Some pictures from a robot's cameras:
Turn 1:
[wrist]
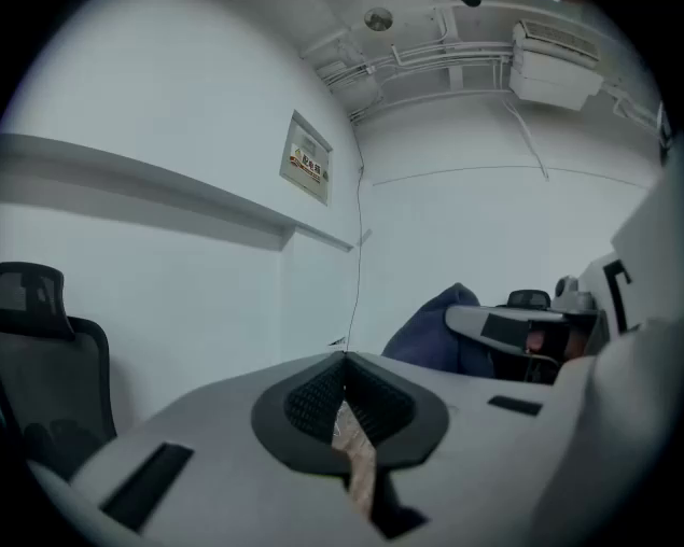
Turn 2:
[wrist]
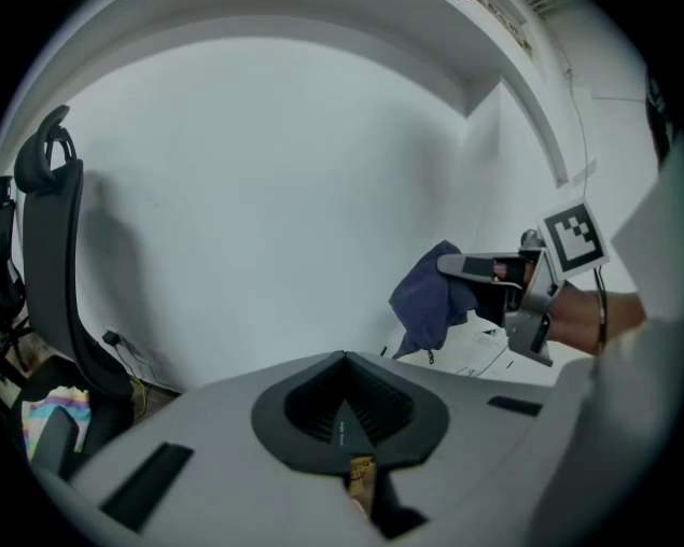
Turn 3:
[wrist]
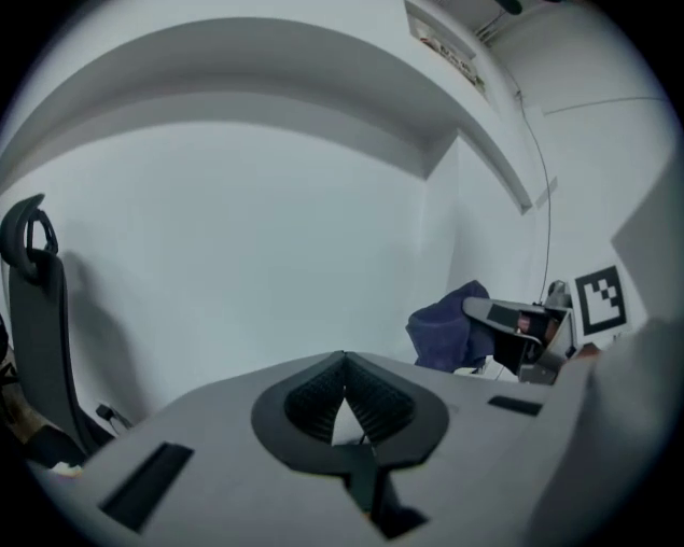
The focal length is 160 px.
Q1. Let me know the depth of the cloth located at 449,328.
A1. 7.1 in

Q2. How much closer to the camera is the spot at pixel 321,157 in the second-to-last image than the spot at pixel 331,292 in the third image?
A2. 3.6 in

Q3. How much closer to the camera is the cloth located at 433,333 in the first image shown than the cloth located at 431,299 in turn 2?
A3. 2.0 in

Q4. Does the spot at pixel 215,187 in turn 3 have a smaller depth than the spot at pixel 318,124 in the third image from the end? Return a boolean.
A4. true

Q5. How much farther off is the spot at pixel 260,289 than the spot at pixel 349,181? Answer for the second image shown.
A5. 2.3 in

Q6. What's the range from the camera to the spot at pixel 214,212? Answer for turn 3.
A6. 10.4 in

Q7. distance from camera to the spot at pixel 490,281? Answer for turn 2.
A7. 5.7 in

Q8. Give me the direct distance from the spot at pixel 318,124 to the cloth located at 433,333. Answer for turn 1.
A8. 60.5 in

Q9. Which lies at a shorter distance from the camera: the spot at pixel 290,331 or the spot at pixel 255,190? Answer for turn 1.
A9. the spot at pixel 255,190

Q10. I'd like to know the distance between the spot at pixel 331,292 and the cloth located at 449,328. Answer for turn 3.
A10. 10.2 in

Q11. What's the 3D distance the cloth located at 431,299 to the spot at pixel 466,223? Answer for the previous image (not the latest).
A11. 10.6 in

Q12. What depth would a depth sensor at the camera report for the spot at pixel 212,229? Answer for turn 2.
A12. 11.6 in

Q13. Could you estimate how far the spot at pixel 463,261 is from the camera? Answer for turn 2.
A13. 6.7 in

